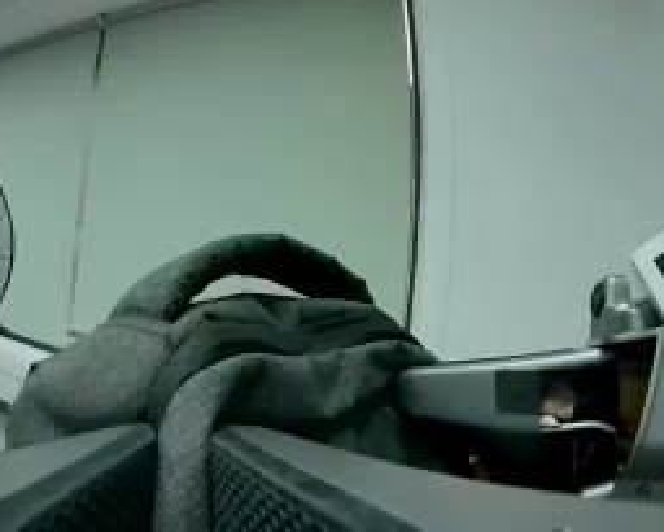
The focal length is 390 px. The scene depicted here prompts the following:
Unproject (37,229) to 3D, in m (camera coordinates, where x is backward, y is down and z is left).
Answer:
(-2.243, -0.244, 2.063)

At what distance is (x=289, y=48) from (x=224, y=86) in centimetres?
44.2

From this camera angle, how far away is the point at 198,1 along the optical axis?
7.043ft

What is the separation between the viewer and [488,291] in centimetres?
172.6

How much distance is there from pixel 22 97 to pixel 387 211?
2.92m

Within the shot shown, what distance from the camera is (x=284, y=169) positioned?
2080 mm

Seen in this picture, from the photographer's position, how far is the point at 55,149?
7.365 ft

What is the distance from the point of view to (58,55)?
7.427 ft

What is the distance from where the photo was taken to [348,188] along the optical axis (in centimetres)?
204.9

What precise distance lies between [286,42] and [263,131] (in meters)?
0.56

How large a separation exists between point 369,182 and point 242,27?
123.5 cm

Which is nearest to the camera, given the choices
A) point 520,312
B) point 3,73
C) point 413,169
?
point 520,312

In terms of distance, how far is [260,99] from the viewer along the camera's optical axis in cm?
209.9

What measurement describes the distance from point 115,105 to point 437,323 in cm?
230.7

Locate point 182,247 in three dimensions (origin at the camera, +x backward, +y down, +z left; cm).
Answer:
(-212.5, -10.0, 83.7)

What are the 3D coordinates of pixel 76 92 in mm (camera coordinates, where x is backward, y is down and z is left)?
(-2231, -1282, 1758)

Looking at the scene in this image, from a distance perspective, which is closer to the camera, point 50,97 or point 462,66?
point 462,66

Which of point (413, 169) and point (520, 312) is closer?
point (520, 312)

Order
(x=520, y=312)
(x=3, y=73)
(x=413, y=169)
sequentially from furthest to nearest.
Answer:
1. (x=3, y=73)
2. (x=413, y=169)
3. (x=520, y=312)

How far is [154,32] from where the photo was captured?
7.151 feet

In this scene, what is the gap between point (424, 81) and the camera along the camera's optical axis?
5.829 ft

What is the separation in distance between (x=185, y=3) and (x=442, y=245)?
85.66 inches
